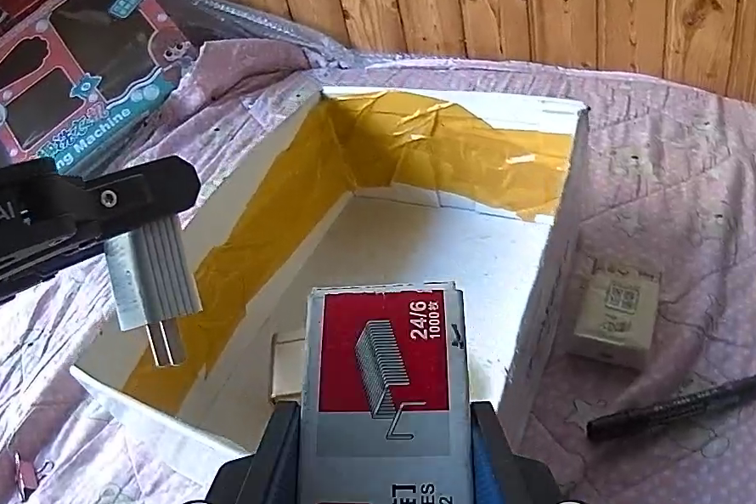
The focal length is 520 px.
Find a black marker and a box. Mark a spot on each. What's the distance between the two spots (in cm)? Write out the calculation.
Black marker: at (733, 393), depth ≈ 27.6 cm
Box: at (384, 457), depth ≈ 10.5 cm
Difference in the image plane ≈ 22.9 cm
Depth difference = 27.6 - 10.5 = 17.1 cm
Straight-line distance = √(difference in the image plane² + depth difference²) = √(22.9² + 17.1²) = 28.6 cm
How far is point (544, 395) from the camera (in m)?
0.32
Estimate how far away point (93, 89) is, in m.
0.65
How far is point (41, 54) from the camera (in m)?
0.62
